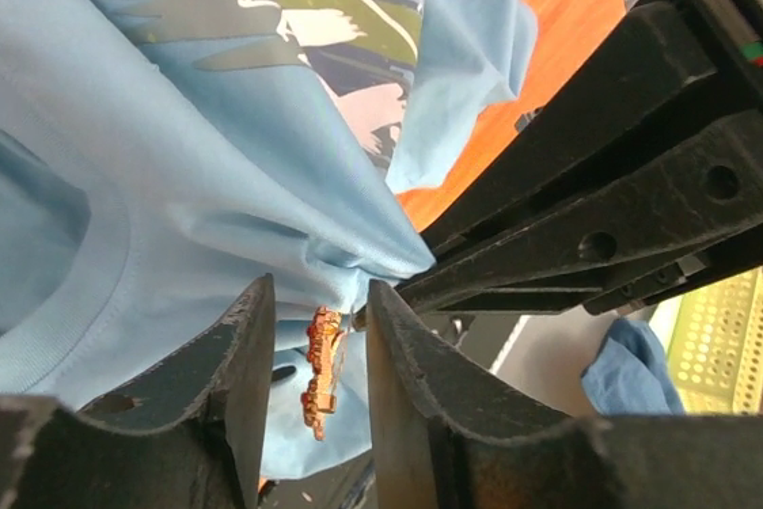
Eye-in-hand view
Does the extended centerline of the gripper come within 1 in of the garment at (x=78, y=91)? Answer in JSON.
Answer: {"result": false}
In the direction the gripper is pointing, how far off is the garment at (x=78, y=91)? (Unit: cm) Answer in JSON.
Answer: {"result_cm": 4.8}
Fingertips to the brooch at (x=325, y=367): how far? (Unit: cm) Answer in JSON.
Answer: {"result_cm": 2.9}
